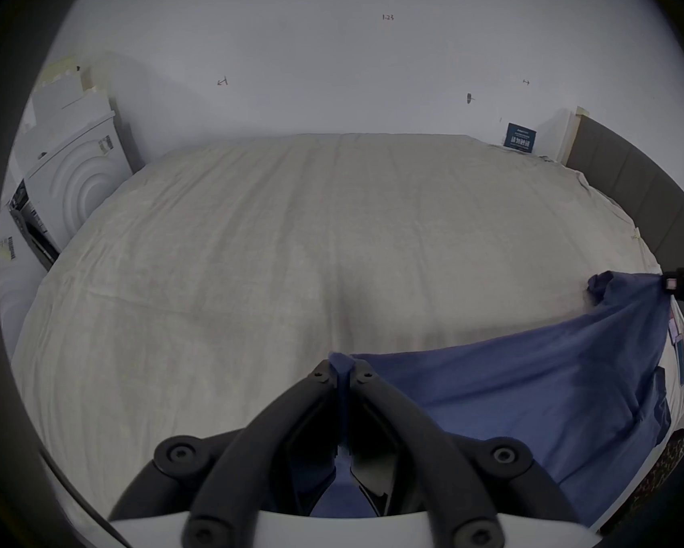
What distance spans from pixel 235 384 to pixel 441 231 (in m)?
0.347

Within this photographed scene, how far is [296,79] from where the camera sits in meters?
0.622

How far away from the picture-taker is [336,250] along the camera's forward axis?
309 mm

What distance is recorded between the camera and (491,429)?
14.5cm

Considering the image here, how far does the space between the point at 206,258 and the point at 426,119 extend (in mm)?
894

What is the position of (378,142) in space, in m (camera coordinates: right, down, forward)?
(0.116, -0.411, 0.631)

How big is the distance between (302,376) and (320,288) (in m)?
0.106

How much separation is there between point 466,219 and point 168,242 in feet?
1.766

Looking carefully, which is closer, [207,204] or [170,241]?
[170,241]

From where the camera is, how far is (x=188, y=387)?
191mm

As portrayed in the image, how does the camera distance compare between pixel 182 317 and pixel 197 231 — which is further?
pixel 197 231

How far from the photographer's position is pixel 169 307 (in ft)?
0.823

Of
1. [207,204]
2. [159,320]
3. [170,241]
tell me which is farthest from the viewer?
[207,204]

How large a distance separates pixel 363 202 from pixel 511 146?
927mm

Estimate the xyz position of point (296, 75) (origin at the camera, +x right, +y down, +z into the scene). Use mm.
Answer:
(-169, -721, 612)

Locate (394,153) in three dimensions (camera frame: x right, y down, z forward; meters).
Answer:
(0.143, -0.330, 0.558)

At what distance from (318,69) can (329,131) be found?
25.7 cm

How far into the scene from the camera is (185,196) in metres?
0.448

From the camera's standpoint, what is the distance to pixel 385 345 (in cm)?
22.5

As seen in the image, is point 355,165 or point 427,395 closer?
point 427,395

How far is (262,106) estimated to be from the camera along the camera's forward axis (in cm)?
70.1

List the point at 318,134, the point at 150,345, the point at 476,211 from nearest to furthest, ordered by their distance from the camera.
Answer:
the point at 150,345 → the point at 476,211 → the point at 318,134

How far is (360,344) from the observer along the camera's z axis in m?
0.227
